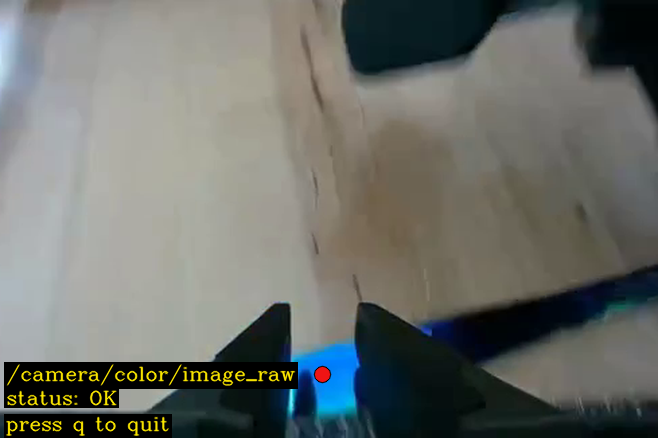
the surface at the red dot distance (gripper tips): 3.0cm
